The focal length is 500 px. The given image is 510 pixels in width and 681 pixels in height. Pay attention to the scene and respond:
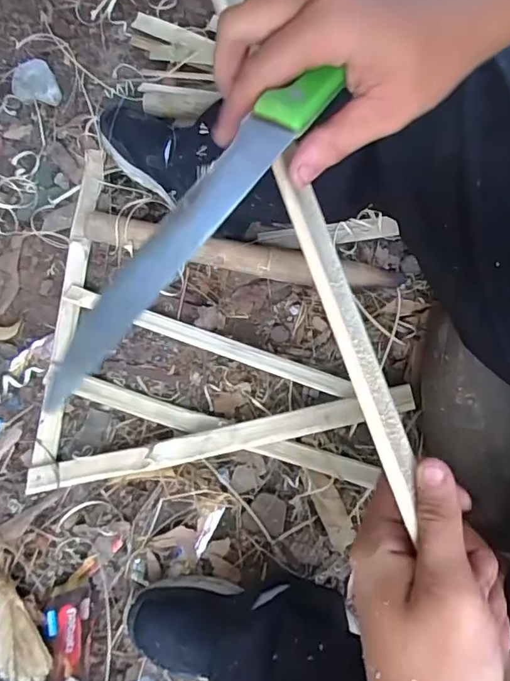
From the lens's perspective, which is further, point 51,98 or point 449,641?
point 51,98

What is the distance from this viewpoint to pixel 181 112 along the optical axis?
0.743 metres

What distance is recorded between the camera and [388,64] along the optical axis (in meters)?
0.194

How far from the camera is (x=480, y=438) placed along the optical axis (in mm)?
498

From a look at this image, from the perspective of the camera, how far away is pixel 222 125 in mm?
230

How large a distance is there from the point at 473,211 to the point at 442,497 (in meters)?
0.266

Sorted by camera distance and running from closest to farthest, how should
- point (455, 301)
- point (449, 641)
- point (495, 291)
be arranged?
1. point (449, 641)
2. point (495, 291)
3. point (455, 301)

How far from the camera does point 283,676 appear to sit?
48.2 cm

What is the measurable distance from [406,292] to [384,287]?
0.140 feet

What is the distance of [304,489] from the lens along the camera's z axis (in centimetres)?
66.9

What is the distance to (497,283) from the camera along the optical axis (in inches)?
16.52

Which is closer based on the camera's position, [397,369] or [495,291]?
[495,291]

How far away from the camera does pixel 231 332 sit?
73.1 centimetres

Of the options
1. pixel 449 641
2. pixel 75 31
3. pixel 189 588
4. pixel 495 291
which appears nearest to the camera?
pixel 449 641

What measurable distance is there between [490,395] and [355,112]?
1.216 feet

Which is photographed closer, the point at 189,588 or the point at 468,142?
the point at 468,142

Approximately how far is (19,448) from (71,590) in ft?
0.625

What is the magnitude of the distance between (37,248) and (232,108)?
62.9cm

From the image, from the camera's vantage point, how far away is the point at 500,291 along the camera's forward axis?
16.52 inches

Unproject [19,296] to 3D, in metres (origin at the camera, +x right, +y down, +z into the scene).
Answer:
(-0.346, -0.070, 0.754)

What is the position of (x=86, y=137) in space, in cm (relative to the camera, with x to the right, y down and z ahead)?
(-27.0, -33.0, 77.9)

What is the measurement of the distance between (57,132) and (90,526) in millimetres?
594

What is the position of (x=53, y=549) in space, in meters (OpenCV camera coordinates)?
(-0.254, 0.259, 0.695)
